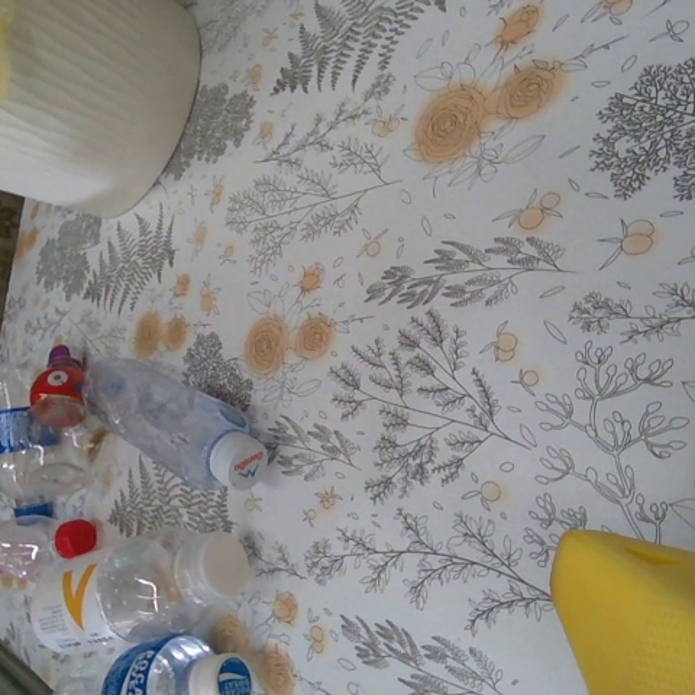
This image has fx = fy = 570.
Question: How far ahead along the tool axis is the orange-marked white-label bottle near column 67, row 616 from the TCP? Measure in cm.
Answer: 19.4 cm.

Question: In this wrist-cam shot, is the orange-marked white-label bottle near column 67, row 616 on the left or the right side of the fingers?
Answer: Left.

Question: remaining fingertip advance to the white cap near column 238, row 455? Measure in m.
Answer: 0.201 m.

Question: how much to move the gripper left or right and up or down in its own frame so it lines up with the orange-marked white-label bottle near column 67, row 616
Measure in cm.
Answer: 13.2 cm to the left, 24.8 cm down.

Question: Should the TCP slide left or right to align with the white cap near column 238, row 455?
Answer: Left.

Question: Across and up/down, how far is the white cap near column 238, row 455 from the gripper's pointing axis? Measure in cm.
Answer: 1.6 cm to the left, 12.4 cm down.

